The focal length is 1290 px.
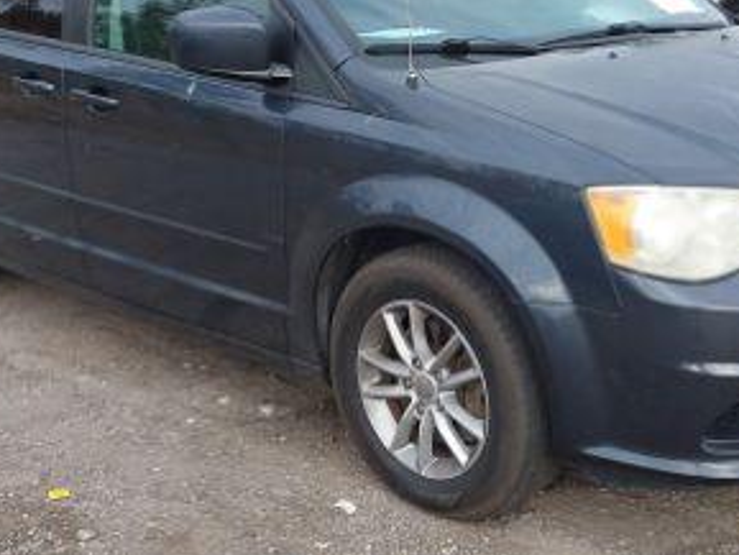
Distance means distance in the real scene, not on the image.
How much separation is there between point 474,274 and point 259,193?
79 cm

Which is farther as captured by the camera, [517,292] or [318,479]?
[318,479]

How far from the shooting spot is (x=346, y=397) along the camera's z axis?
3595 millimetres

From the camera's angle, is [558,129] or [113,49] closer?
[558,129]

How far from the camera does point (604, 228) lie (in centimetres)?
293

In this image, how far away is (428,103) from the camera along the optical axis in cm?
328

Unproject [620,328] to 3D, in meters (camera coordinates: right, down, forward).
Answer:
(0.57, 0.12, 2.93)

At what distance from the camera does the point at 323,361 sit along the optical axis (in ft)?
12.1

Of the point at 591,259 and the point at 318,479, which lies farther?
the point at 318,479

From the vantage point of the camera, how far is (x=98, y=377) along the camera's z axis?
4.57 meters

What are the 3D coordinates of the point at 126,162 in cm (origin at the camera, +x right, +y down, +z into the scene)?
(-77, -36, 410)

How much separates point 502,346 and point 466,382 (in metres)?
0.21

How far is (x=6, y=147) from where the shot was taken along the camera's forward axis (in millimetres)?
4644

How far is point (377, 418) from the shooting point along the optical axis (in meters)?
3.53

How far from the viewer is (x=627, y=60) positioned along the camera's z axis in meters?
3.60

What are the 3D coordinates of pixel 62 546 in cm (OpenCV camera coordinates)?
(-80, 70, 340)

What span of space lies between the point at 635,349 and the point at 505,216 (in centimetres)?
45

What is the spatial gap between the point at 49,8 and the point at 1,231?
91cm

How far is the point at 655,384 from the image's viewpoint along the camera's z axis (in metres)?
2.92

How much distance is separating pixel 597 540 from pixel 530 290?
741 mm

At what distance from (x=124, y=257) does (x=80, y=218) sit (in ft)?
0.82
